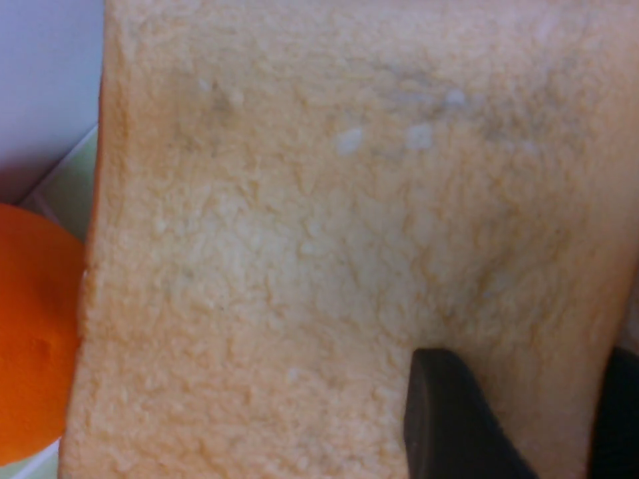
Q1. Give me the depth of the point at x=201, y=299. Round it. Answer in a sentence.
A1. The estimated depth of the point at x=201, y=299 from the camera is 12 cm.

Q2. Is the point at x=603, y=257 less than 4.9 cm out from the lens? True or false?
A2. False

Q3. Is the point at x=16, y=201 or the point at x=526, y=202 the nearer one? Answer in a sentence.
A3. Looking at the point at x=16, y=201 and the point at x=526, y=202, what sits nearer the lens is the point at x=526, y=202.

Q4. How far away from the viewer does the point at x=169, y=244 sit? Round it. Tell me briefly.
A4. The point at x=169, y=244 is at a depth of 12 cm.

